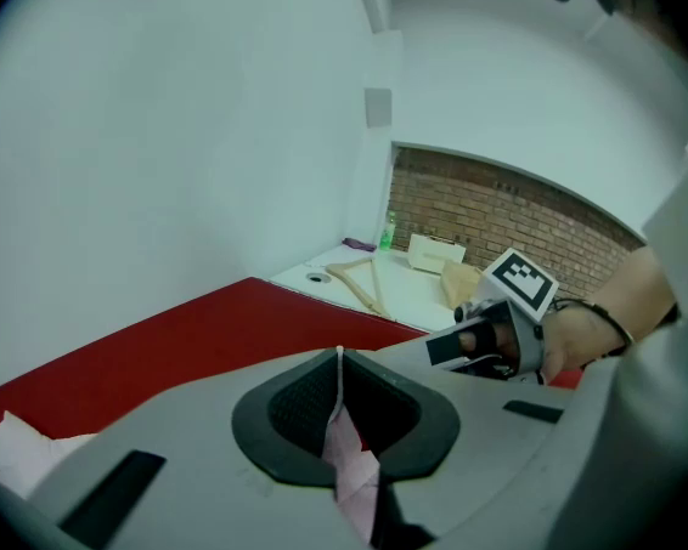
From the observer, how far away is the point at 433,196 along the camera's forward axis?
107.0 cm

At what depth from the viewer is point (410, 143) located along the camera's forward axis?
90.6cm

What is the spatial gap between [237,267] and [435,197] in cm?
119.3

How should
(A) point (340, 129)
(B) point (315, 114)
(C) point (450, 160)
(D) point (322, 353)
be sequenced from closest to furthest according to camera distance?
(D) point (322, 353), (B) point (315, 114), (A) point (340, 129), (C) point (450, 160)

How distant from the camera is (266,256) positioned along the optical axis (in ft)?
1.43

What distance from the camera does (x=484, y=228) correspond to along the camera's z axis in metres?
1.02

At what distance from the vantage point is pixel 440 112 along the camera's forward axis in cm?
76.4

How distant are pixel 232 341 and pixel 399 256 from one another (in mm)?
787

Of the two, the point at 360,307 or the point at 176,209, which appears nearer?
the point at 176,209

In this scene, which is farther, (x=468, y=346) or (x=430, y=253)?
(x=430, y=253)

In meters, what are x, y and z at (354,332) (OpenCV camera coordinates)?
(0.017, 0.092, 0.290)

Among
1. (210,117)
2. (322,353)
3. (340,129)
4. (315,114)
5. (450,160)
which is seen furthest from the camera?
(450,160)

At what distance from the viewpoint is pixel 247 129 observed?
26.7 cm

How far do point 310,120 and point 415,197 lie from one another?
0.88 metres

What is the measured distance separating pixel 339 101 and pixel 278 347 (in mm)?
830

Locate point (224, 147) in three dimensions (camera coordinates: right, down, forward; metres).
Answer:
(-0.208, -0.220, 0.241)

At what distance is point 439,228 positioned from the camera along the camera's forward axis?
43.97 inches

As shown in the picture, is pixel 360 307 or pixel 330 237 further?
pixel 330 237

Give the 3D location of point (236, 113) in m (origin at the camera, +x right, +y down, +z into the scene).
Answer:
(-0.193, -0.290, 0.230)

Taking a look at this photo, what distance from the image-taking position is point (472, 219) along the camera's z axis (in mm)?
1033

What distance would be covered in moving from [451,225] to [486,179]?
39.2 cm

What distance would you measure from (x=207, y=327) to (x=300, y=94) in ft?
1.90

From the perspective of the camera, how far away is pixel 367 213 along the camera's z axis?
1.00 m
